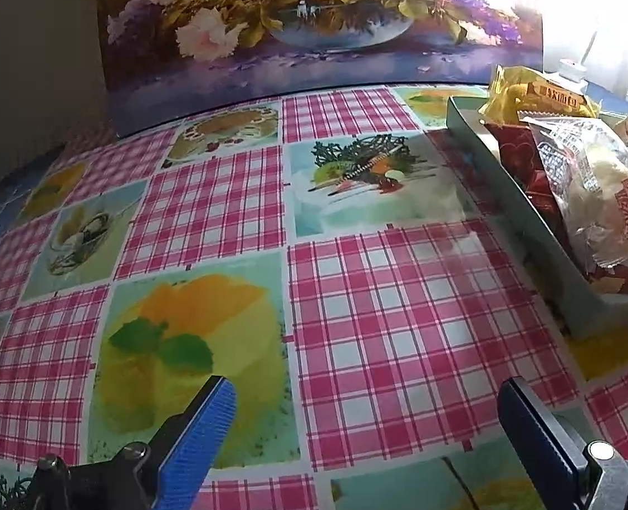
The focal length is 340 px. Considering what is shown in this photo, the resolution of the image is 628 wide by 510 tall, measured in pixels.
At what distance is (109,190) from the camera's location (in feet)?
0.95

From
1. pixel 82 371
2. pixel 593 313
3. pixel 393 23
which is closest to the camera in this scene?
pixel 593 313

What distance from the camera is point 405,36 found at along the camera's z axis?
34.6cm

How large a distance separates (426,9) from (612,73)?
0.48 meters

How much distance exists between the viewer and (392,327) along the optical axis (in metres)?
0.15

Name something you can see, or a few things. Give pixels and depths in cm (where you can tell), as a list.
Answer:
- shallow teal box lid (477, 137): 20.8 cm
- pink-checked tablecloth (410, 303): 16.0 cm
- clear-wrapped white bun (609, 192)

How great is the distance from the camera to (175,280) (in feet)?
0.63

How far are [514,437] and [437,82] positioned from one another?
0.42m

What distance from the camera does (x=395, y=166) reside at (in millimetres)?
245

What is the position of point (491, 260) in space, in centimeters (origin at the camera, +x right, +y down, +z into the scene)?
(9.7, 0.2, 17.1)

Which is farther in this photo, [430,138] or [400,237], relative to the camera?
[430,138]

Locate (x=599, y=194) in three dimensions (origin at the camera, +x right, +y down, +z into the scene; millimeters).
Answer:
(128, -32, 115)

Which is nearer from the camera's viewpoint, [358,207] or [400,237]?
[400,237]

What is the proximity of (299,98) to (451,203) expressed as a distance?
0.24 metres

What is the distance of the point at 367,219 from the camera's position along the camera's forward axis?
0.21 meters

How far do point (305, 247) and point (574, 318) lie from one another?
0.15 metres

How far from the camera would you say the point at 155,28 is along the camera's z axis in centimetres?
32.4

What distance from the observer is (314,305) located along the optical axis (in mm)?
167
